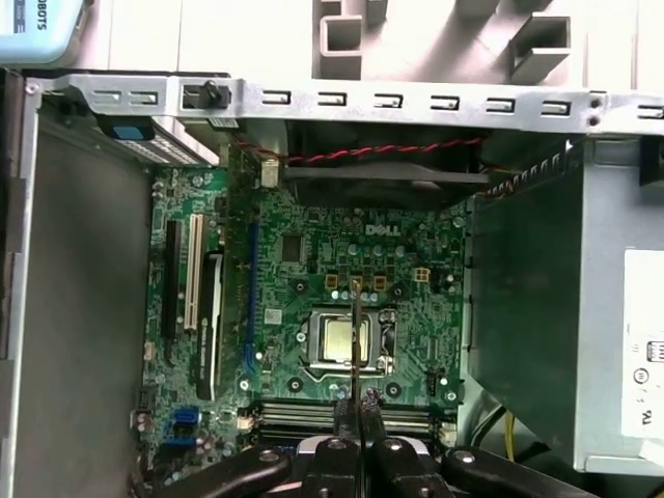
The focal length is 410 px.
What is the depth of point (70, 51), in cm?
32.4
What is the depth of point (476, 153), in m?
0.18
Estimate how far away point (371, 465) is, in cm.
11.1
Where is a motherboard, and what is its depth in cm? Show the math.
Pixel: (259, 274)
Edge pixels: (147, 316), (461, 327)
Span in the image = √((461 − 147)² + (327 − 316)²) = 314 px
Physical span ≈ 24.3 cm
Distance = focal length × physical span / span in the image = 410 × 24.3 / 314 = 31.7 cm
